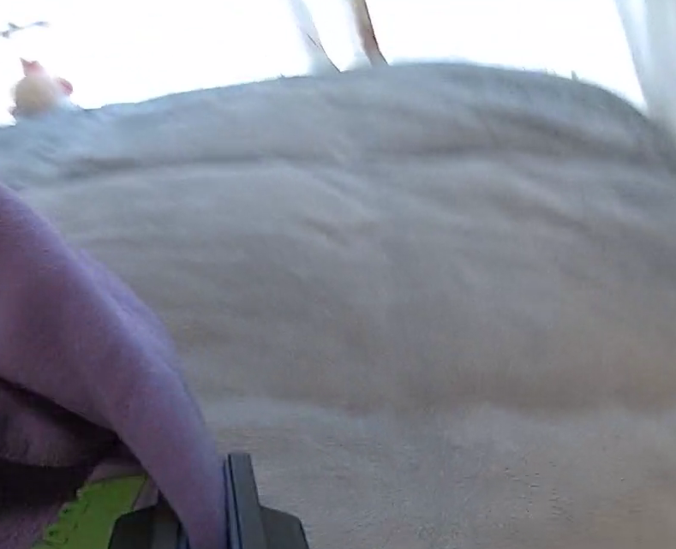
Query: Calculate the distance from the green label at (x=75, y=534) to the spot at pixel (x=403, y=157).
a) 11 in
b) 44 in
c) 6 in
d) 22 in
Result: d
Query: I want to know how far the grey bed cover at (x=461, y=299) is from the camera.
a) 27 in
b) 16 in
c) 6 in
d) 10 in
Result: b
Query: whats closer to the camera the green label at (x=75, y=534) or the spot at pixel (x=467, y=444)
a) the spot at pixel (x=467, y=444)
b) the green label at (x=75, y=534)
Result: b
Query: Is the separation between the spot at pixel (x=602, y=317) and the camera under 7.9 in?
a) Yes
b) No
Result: b
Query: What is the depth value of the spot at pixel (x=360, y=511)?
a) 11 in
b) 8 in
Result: a
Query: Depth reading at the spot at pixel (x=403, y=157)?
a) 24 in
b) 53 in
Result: a
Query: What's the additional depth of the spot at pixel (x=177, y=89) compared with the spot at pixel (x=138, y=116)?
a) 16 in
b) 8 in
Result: b
